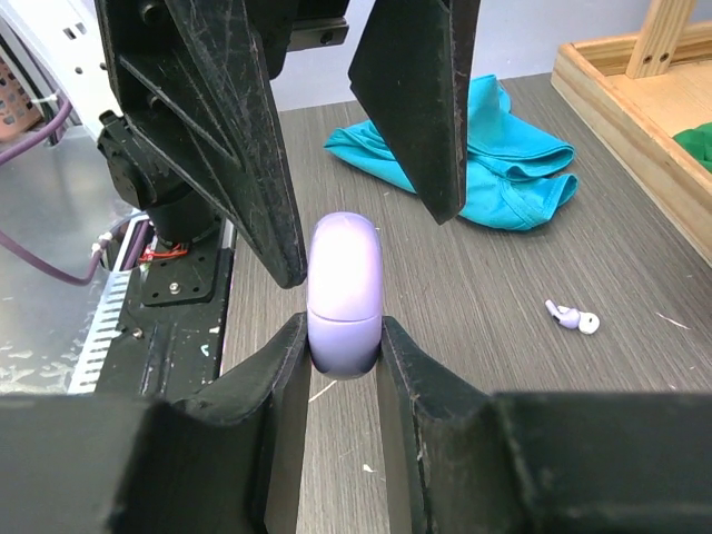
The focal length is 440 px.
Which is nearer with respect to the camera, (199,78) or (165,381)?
(199,78)

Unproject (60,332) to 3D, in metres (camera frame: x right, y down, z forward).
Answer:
(-0.274, 0.057, 0.410)

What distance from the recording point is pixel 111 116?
0.346m

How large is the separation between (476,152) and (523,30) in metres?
0.293

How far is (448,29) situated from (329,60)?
0.573 m

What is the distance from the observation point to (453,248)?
42.5cm

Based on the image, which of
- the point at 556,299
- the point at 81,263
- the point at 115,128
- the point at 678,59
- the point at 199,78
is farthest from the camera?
the point at 678,59

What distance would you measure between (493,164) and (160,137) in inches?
15.29

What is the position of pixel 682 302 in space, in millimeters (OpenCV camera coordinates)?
(276, 25, 359)

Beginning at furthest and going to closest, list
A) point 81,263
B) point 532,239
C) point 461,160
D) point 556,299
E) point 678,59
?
point 678,59 → point 81,263 → point 532,239 → point 556,299 → point 461,160

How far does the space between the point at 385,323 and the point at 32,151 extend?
2.388ft

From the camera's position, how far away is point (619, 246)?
0.404m

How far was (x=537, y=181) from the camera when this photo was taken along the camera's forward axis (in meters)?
0.462

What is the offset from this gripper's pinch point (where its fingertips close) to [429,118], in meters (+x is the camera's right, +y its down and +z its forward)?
(0.030, -0.071, 0.001)

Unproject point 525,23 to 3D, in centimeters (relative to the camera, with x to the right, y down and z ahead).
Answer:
(25.0, -35.4, 61.7)

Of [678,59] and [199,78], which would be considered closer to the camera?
[199,78]

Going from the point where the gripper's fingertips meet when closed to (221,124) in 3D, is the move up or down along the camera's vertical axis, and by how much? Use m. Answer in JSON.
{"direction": "up", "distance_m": 0.058}

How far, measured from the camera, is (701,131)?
0.435 meters

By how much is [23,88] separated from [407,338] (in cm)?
78.1

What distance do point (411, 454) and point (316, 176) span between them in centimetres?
48.7

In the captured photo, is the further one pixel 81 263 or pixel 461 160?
pixel 81 263

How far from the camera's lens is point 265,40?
14.6cm

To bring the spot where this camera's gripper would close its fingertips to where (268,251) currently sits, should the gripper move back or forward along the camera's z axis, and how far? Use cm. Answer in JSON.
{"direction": "back", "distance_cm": 2.1}

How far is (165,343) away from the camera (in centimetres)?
38.8

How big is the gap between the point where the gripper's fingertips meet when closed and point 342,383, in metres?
0.209

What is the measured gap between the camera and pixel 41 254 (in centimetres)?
48.7

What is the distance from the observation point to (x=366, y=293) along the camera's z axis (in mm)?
113
